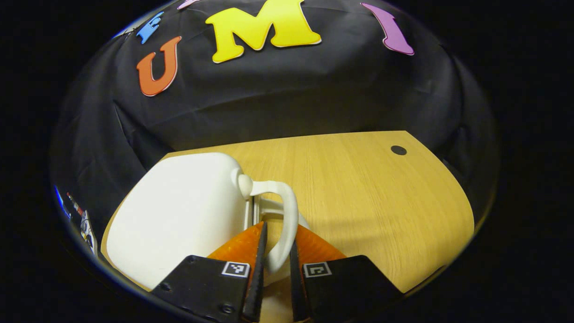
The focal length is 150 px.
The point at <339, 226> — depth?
The point at <339, 226> sits about 20.8 centimeters away.

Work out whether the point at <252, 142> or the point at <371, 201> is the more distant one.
The more distant is the point at <252, 142>.

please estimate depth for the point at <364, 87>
Close to 35.2 centimeters.

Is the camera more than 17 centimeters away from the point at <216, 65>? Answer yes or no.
Yes.

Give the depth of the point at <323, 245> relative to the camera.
About 9.0 centimeters.

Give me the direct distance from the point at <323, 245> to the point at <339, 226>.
Roughly 13.9 centimeters.

